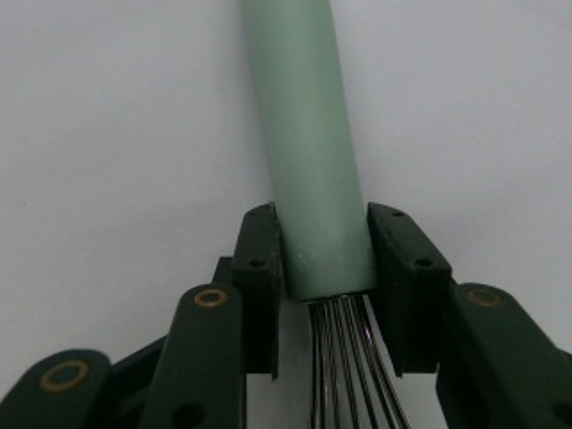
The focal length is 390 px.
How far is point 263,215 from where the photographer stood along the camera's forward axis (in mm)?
90

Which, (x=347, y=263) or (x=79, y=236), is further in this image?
(x=79, y=236)

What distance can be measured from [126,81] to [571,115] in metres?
0.137

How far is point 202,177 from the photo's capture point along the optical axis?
11.2 cm

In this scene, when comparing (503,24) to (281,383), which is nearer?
(281,383)

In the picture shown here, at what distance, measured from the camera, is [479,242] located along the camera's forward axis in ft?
0.375

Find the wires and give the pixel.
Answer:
[345, 356]

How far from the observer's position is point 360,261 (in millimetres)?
85

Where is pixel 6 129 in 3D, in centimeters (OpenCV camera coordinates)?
(-8.1, -2.5, 11.1)

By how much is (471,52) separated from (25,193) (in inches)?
5.53

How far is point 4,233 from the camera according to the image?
10.7 centimetres

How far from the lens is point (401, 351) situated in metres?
0.077

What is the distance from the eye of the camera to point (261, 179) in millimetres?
113

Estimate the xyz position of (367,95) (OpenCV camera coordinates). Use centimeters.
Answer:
(2.5, -3.6, 11.9)

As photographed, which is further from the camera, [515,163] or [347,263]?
[515,163]

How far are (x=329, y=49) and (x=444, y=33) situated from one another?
55mm

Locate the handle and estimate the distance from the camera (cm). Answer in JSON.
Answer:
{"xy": [306, 152], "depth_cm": 8.6}

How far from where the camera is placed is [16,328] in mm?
104

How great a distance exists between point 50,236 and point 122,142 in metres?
0.033
